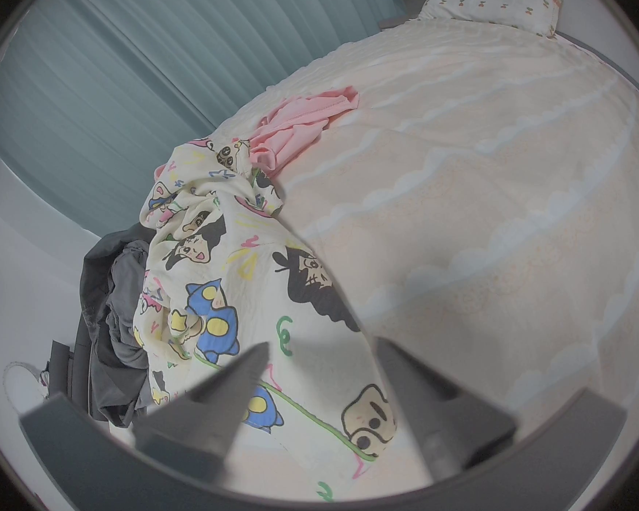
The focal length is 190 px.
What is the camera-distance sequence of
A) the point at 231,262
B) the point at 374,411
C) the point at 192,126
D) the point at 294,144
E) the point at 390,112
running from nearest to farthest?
the point at 374,411 < the point at 231,262 < the point at 390,112 < the point at 294,144 < the point at 192,126

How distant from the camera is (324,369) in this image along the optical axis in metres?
0.100

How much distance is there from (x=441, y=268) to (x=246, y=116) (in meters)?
0.715

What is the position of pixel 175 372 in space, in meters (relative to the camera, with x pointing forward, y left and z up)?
(0.161, 0.162, -0.134)

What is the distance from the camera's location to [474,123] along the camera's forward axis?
114 mm

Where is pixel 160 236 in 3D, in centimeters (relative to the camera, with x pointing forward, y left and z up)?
(17.6, 18.3, 2.0)

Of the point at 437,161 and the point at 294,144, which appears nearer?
the point at 437,161

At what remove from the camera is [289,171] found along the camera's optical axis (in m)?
0.220

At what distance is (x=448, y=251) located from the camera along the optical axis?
0.324ft

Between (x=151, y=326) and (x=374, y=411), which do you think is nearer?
(x=374, y=411)

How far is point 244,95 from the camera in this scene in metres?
0.872

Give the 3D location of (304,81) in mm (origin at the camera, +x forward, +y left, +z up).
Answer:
(438, 45, 527)

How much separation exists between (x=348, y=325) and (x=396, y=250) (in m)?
0.055

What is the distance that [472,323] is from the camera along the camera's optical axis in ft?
0.257

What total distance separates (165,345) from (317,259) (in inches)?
6.54

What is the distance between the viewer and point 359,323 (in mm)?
110

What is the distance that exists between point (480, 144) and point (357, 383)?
190 mm

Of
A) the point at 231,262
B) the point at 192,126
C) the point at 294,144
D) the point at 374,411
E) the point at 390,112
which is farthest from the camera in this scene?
the point at 192,126

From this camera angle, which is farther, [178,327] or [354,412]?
[178,327]

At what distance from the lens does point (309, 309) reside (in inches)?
4.25

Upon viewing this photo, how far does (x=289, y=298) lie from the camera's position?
110 mm

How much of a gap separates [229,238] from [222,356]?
7.9 cm

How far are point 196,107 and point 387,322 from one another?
4.686ft
